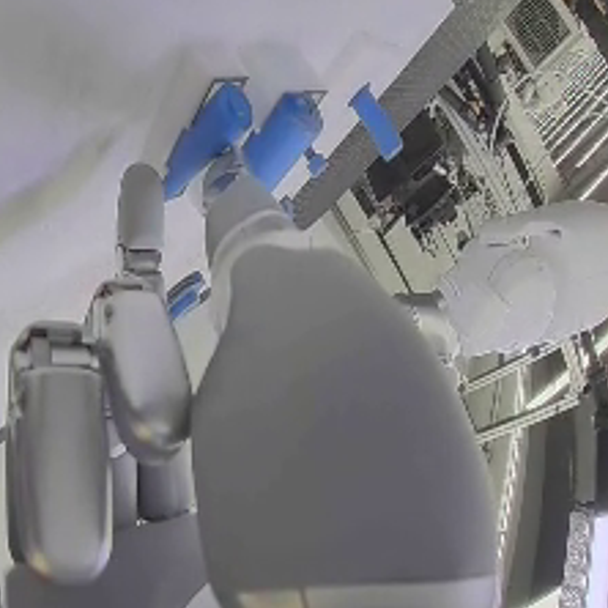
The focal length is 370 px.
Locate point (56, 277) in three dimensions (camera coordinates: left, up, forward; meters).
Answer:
(0.118, 0.010, 0.150)

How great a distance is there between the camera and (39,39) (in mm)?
61

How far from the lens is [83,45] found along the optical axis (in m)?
0.07

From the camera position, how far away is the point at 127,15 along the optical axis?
0.252 feet

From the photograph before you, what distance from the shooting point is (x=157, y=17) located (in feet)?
0.28

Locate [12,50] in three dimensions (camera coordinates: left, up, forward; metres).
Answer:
(0.062, 0.047, 0.057)

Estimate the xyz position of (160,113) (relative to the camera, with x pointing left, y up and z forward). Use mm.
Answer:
(50, 57, 121)

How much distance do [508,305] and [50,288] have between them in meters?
0.39

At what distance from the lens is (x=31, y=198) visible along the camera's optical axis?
0.10 meters

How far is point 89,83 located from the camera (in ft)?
0.28

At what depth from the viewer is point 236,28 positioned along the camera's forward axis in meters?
0.12

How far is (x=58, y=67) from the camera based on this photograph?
71 millimetres

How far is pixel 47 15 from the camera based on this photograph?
0.192 ft
